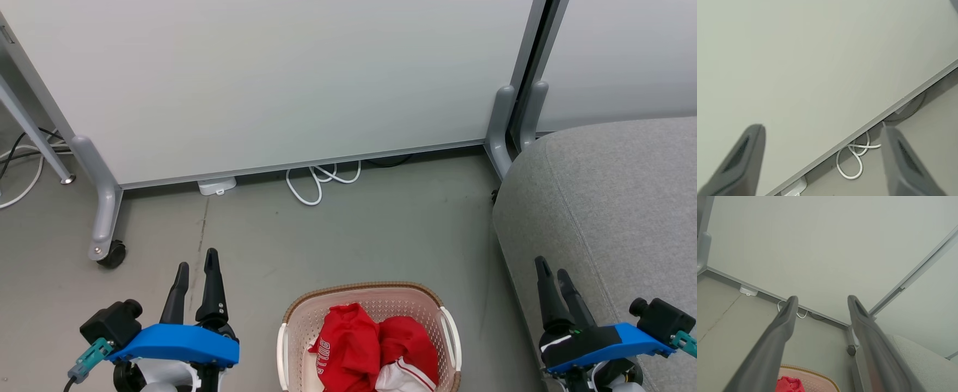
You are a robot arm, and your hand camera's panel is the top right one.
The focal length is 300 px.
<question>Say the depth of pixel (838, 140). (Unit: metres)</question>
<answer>0.857</answer>
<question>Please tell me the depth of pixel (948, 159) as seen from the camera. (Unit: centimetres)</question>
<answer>66.9</answer>
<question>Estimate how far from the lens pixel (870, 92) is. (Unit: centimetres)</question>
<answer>78.7</answer>
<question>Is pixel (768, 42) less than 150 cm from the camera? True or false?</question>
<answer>true</answer>
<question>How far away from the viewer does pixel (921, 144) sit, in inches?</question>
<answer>29.7</answer>
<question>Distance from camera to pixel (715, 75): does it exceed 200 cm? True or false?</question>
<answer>false</answer>
